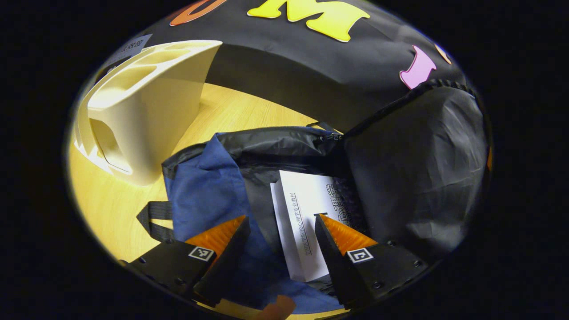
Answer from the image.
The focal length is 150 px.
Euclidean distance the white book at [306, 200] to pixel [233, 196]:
9.0 cm
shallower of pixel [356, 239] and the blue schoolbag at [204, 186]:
pixel [356, 239]
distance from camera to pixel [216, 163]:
15.7 cm
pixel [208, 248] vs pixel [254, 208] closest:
pixel [208, 248]
